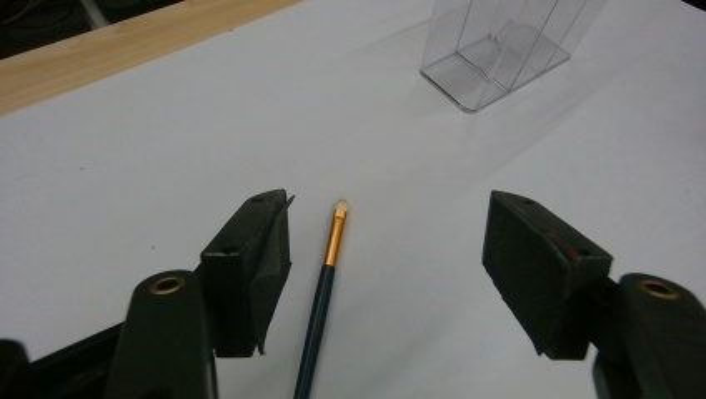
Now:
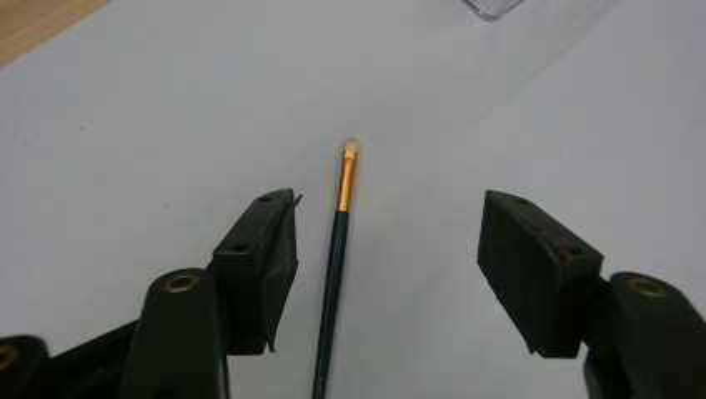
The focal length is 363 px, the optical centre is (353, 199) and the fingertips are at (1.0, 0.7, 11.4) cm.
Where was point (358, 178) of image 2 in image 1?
[347, 236]
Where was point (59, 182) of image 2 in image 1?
[46, 216]
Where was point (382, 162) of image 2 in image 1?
[369, 223]
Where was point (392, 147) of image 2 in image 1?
[379, 211]
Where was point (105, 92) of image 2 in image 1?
[111, 139]
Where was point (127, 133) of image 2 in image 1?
[125, 177]
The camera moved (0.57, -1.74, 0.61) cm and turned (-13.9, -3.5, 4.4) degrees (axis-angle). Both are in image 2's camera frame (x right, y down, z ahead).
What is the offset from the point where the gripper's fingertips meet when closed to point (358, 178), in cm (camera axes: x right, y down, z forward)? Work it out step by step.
In image 1: (347, 236)
Lens distortion: small
With the camera's turn undone = (347, 236) rotated by (13.9, 3.5, -4.4) degrees = (369, 147)
Disparity in y = 147 - 178 = -31 px
Pixels from centre = 147 - 199 = -52 px
Depth = (focal length * move down - pixels from centre * move ahead) / disparity = (363 * (-1.74) - (-52) * 0.61) / (-31) = (-631.62 - (-31.72)) / (-31) = -599.9 / (-31) = 19.4 cm
Right of the camera = (x - centre x) * depth / focal length = (358 - 353) * 19.4 / 363 = 0.3 cm
Down from the camera = (y - centre y) * depth / focal length = (178 - 199) * 19.4 / 363 = -1.1 cm
Offset = (right, down, depth) - fingertips = (0.3, -1.1, 19.4) - (1.0, 0.7, 11.4) = (-0.7, -1.8, 8.0) cm
Is that point where the fingertips would close? no
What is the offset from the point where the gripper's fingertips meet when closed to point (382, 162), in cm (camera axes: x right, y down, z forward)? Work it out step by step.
In image 1: (369, 223)
Lens distortion: small
With the camera's turn undone = (369, 223) rotated by (13.9, 3.5, -4.4) degrees = (390, 132)
Disparity in y = 132 - 162 = -30 px
Pixels from centre = 132 - 199 = -67 px
Depth = (focal length * move down - pixels from centre * move ahead) / disparity = (363 * (-1.74) - (-67) * 0.61) / (-30) = (-631.62 - (-40.87)) / (-30) = -590.75 / (-30) = 19.7 cm
Right of the camera = (x - centre x) * depth / focal length = (382 - 353) * 19.7 / 363 = 1.6 cm
Down from the camera = (y - centre y) * depth / focal length = (162 - 199) * 19.7 / 363 = -2.0 cm
Offset = (right, down, depth) - fingertips = (1.6, -2.0, 19.7) - (1.0, 0.7, 11.4) = (0.6, -2.7, 8.3) cm
Is that point where the fingertips would close? no
